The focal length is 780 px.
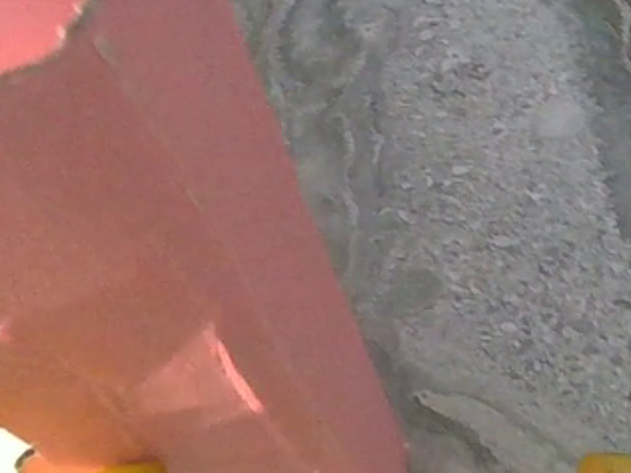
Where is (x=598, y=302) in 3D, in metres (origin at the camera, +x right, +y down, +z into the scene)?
(0.059, 0.014, 0.161)

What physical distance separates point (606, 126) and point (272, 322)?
124 mm

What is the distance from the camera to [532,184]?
0.179m

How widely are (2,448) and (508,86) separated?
156mm

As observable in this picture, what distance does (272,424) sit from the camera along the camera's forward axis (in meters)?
0.089

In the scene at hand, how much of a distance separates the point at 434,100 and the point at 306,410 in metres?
0.124

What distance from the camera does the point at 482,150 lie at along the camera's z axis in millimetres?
188

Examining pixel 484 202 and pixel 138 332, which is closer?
pixel 138 332

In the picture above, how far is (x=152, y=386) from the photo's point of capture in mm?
79

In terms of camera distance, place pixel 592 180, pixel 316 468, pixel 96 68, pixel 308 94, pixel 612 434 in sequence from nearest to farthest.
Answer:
pixel 96 68
pixel 316 468
pixel 612 434
pixel 592 180
pixel 308 94

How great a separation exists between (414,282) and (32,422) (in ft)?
0.369

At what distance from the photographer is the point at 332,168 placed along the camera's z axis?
0.664ft

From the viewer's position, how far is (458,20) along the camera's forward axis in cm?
20.9

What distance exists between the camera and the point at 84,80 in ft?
0.176

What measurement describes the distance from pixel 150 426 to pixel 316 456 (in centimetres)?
2.4

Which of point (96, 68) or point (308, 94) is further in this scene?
point (308, 94)

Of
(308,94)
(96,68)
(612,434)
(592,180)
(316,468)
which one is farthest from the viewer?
(308,94)

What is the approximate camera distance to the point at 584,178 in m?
0.175

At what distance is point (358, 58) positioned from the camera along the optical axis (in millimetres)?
217

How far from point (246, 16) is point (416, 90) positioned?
6.8cm

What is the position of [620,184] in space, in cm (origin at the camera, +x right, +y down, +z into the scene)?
(6.8, -1.2, 17.1)

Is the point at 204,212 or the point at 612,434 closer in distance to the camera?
the point at 204,212

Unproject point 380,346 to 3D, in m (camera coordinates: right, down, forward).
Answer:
(0.015, 0.024, 0.175)
